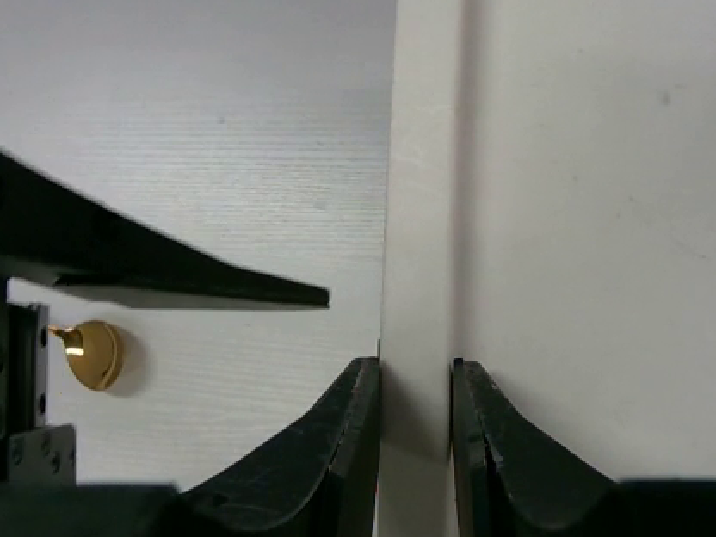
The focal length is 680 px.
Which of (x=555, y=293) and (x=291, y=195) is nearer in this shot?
(x=555, y=293)

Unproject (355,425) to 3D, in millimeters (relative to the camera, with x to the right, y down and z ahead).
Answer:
(0, 24, 102)

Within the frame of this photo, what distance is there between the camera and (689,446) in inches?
5.39

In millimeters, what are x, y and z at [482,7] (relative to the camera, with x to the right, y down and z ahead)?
(29, -60, 156)

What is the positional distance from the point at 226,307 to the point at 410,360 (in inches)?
3.39

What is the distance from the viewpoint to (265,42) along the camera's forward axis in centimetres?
42.9

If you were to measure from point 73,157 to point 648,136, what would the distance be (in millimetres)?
391

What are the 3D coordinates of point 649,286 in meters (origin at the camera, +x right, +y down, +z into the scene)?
(0.063, 0.004, 0.142)

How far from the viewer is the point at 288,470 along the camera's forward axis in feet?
0.28

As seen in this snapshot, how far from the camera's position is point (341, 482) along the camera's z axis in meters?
0.08

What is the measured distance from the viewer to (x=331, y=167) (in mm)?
411

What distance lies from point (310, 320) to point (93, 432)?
152mm

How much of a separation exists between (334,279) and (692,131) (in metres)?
0.28

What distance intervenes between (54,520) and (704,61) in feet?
0.51

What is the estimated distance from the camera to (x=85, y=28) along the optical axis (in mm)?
456

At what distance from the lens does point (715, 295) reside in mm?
139

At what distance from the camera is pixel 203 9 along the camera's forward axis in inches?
17.33

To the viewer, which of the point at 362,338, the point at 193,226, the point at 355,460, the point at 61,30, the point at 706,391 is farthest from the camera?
the point at 61,30

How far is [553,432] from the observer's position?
14.2 cm

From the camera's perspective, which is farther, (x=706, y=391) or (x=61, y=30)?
(x=61, y=30)

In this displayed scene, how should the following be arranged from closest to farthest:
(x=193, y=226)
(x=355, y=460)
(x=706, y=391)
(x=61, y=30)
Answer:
(x=355, y=460)
(x=706, y=391)
(x=193, y=226)
(x=61, y=30)

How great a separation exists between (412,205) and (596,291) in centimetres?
4.4

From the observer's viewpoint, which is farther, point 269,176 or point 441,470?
point 269,176
